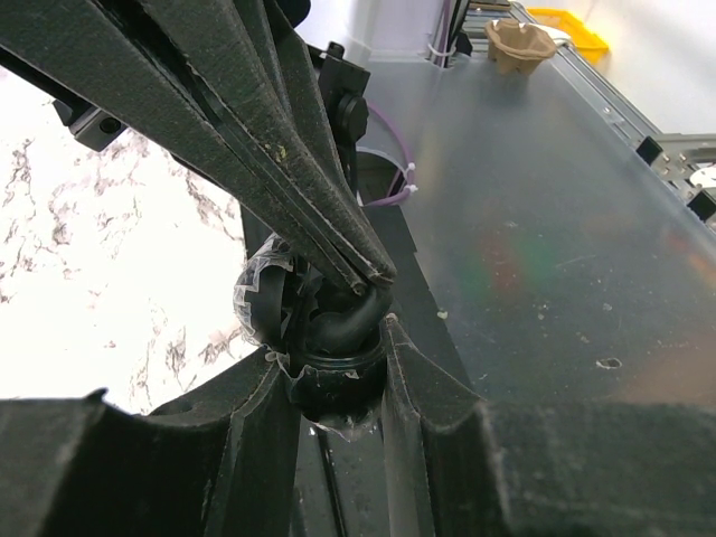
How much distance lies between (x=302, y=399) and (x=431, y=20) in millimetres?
699

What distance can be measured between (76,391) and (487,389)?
304mm

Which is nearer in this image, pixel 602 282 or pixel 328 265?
pixel 328 265

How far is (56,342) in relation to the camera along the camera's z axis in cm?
32.2

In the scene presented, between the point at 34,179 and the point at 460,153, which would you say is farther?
the point at 460,153

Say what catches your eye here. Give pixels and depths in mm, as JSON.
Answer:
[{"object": "glossy black charging case", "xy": [336, 383], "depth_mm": 96}]

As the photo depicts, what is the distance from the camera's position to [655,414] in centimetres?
3.4

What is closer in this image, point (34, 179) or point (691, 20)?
point (34, 179)

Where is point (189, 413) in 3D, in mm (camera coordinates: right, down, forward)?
(-28, 23, 72)

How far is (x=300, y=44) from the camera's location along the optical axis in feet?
0.408

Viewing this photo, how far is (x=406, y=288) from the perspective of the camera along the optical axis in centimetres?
40.1

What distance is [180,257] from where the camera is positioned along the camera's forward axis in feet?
1.267

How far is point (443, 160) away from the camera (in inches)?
20.92

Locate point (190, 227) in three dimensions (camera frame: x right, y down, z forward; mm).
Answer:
(-159, -43, 409)

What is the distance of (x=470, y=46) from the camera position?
70.1cm

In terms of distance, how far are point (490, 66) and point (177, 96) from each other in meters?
0.739

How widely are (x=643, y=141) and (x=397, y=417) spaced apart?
685 mm

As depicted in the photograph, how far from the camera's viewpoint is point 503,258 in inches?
17.47
